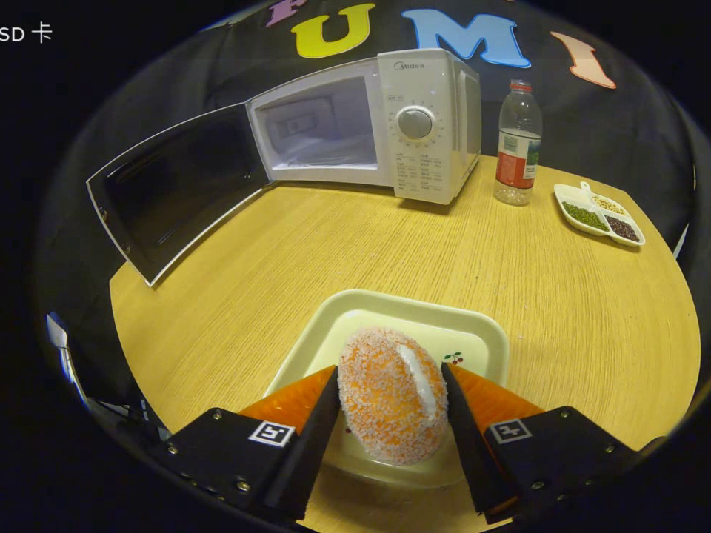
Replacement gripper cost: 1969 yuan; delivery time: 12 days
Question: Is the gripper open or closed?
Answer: The gripper is partly open, with its fingers on either side of a crumb-coated, bun-like item.

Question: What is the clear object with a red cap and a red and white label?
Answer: A plastic bottle

Question: depth from camera for the round wooden table at column 432, row 251
Answer: Roughly 24.1 cm

Question: How far away from the viewer does the white microwave at column 425, row 118 sit?
Answer: Roughly 19.8 cm

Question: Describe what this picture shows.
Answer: A gripper holds an orange, crumb-coated, bun-like item over a pale tray on a wooden table, with an open white microwave, a plastic bottle and a small divided dish behind it.

Question: From the camera, how far is the orange crumb-coated bun at column 392, row 396?
Answer: Roughly 9.9 cm

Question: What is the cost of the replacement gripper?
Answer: 1969 yuan

